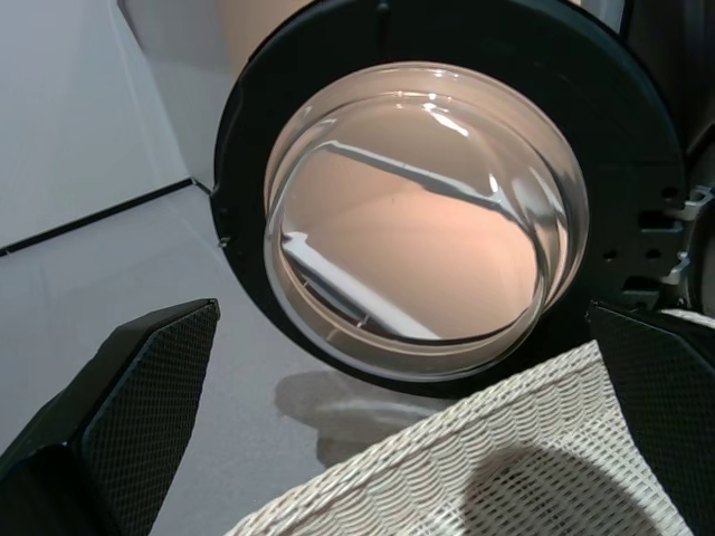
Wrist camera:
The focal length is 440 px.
How far into the scene is the point at (506, 394), counting from the camera in mm? A rough figure will do. Digits only.
313
What's the depth to the porthole door located at (425, 218) in mm? A rough figure will do. Digits only.
338
i need the depth for the point at (274, 31)
I need it in mm. A rough figure will do. Digits only.
351
what is distance of the point at (314, 39) to the camera
I need it in mm. A rough figure will do. Digits only.
330
What's the camera depth reading for the point at (18, 88) in mm? A rough figure will do. Digits only.
1329
Find the distance between the point at (41, 316) and the camera. I need it in mm. A rough figure will do. Digits only.
1175
Determine the distance from the porthole door located at (425, 218) to the point at (41, 316). I need it in mm. A rough figure will do. Digits only.
1244
Checking: how far is the point at (346, 106) from my camera right now in mm? A rough figure will do. Digits only.
336
